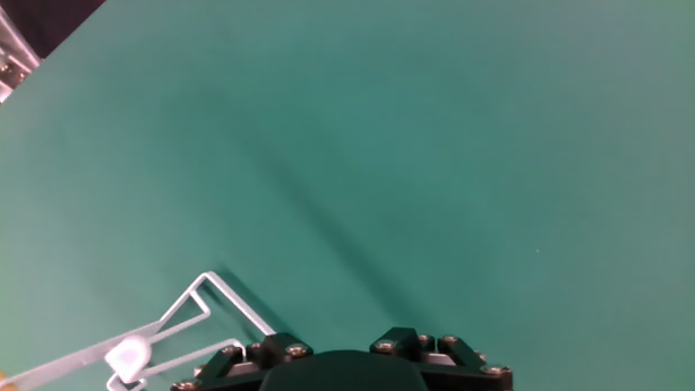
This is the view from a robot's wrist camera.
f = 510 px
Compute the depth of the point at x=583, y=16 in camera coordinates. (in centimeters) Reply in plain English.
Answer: The point at x=583, y=16 is at a depth of 41.3 cm.
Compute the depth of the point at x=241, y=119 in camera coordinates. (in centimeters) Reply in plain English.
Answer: The point at x=241, y=119 is at a depth of 44.7 cm.
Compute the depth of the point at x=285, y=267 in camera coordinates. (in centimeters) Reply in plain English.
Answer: The point at x=285, y=267 is at a depth of 43.7 cm.
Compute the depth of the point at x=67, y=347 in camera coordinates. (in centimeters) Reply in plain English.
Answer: The point at x=67, y=347 is at a depth of 46.2 cm.
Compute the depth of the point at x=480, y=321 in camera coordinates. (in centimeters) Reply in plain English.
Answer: The point at x=480, y=321 is at a depth of 41.2 cm.
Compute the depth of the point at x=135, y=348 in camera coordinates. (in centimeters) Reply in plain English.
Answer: The point at x=135, y=348 is at a depth of 28.0 cm.
